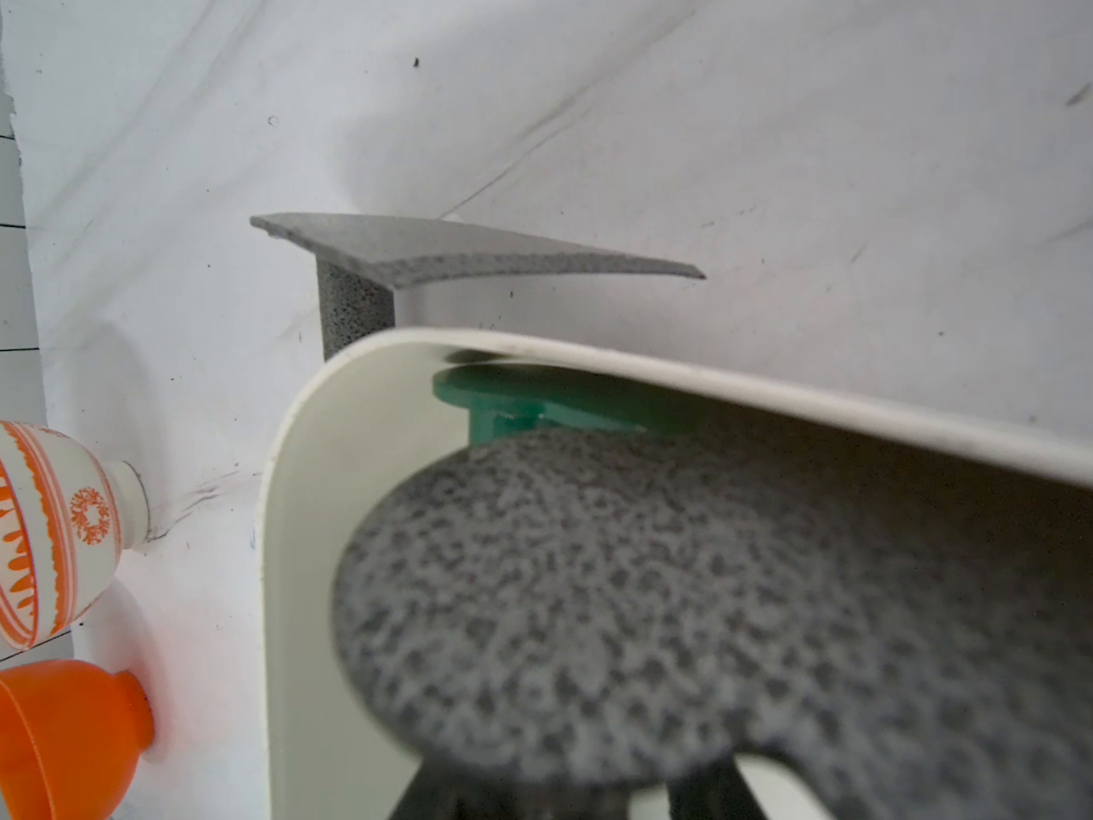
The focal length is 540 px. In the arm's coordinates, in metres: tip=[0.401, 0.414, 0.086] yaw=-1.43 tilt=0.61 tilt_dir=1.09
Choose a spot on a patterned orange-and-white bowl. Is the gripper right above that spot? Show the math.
Patterned orange-and-white bowl: at (51, 509)
Where the gripper would land: (698, 590)
Error right in the image ≈ -0.301 m
Error up in the image ≈ -0.013 m (as if seen from straight overhead; perspective puts the point's pixel above the landing spot)
Image right, in the arm's axes = (cos(yaw), sin(yaw)) = (cos(-1.43), sin(-1.43)) = (0.140, -0.990)
Image up, in the arm's axes = (-sin(yaw), cos(yaw)) = (0.990, 0.140)
Move = error right * image right + error up * image up = -0.301 * (0.140, -0.990) + (-0.013) * (0.990, 0.140) = (-0.055, 0.296) m
New position = tip + move = (0.401, 0.414) + (-0.055, 0.296) = (0.346, 0.710) m
Distance to move = sqrt((-0.055)^2 + 0.296^2) = 0.301 m
Lined up (within 0.02 m)? 0.301 >= 0.02, so no
